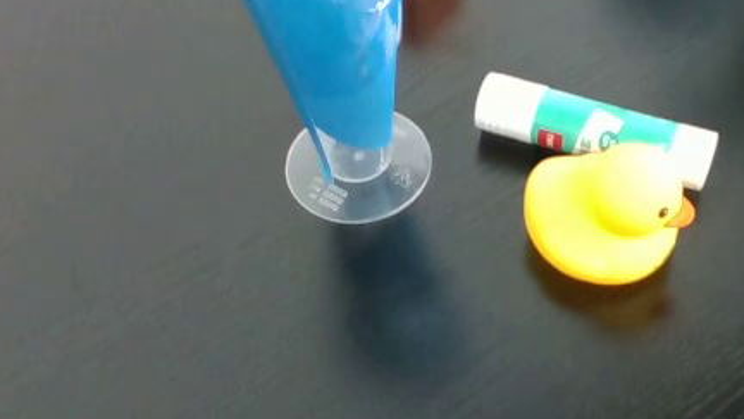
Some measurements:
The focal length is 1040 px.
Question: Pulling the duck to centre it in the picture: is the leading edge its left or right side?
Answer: left

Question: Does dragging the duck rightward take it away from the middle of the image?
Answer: yes

